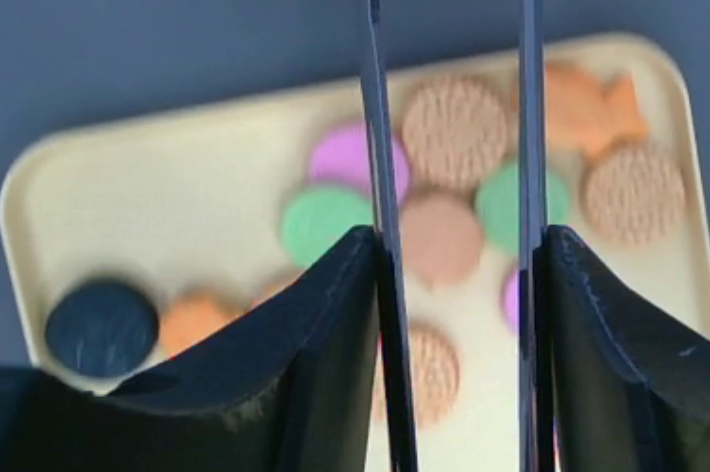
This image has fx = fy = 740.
Does a leftward nudge carry the tray at (169, 201) away from the centre or toward the centre of the image?
1: away from the centre
2: toward the centre
1

Would 'it's to the right of the green cookie at (323, 210)' be a correct hint for locating the orange cookie at (633, 191) in this photo?
1: yes
2: no
1

From the camera's angle, does the orange cookie at (633, 191) head right if it's pushed at the green cookie at (323, 210)?
1: yes
2: no
2

